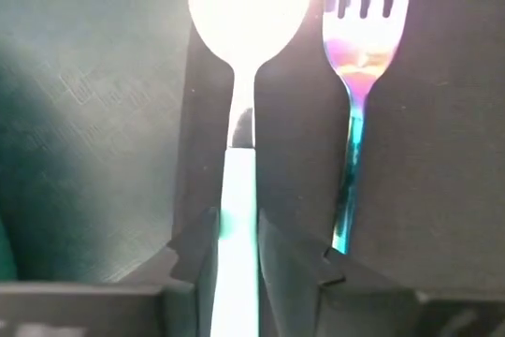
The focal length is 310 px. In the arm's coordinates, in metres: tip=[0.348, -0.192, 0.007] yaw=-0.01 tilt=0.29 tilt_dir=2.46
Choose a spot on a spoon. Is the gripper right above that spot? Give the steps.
Spoon: pixel (238, 140)
Going straight down, the gripper lands at: (240, 219)
Gap right in the image ≈ -0.001 m
Gap up in the image ≈ 0.028 m
Image right, in the arm's axes = (cos(yaw), sin(yaw)) = (cos(-0.01), sin(-0.01)) = (1.000, -0.010)
Image up, in the arm's axes = (-sin(yaw), cos(yaw)) = (0.010, 1.000)
Move = gap right × image right + gap up × image up = -0.001 × (1.000, -0.010) + 0.028 × (0.010, 1.000) = (-0.001, 0.028) m
Goal = tip + move = (0.348, -0.192) + (-0.001, 0.028) = (0.347, -0.164) m
Length of the move = √((-0.001)² + 0.028²) = 0.028 m
Lined up (within 0.02 m)? 0.028 ≥ 0.02, so no
